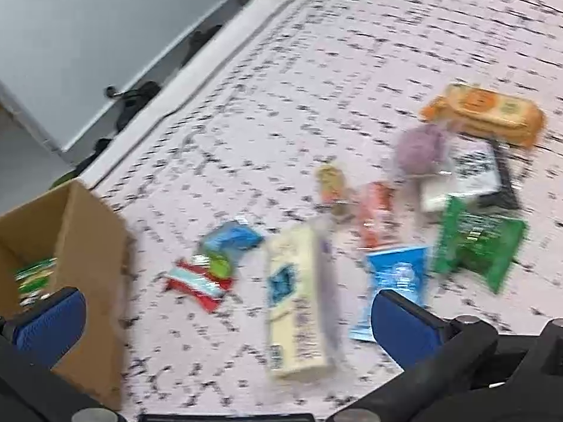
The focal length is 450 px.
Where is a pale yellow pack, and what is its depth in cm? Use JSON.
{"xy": [298, 309], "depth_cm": 27.3}
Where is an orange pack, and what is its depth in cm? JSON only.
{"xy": [484, 110], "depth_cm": 29.8}
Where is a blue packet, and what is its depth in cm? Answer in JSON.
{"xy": [393, 275], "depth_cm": 25.9}
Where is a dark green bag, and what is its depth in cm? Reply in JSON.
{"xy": [478, 241], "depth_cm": 23.6}
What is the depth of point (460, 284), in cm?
24.8
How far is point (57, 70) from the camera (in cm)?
134.2
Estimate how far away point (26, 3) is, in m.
1.199
